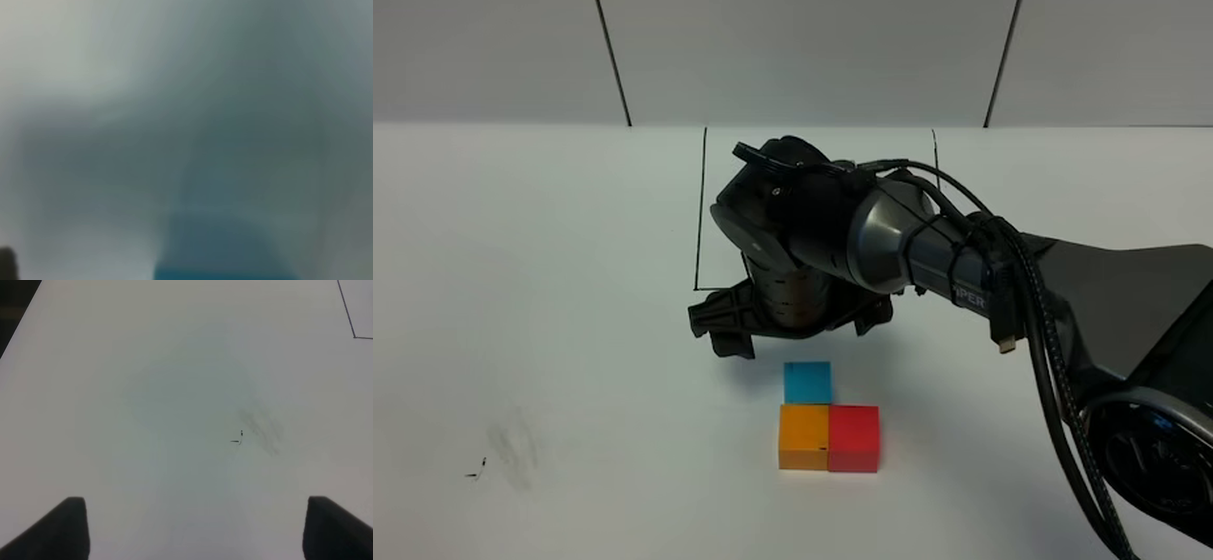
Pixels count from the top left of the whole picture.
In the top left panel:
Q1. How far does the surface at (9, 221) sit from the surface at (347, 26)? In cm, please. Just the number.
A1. 9.8

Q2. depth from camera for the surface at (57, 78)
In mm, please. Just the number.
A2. 158

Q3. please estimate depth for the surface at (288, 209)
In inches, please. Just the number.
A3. 6.6

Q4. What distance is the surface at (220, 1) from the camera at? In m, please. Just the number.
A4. 0.155

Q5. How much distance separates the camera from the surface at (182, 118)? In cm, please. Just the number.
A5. 16.1

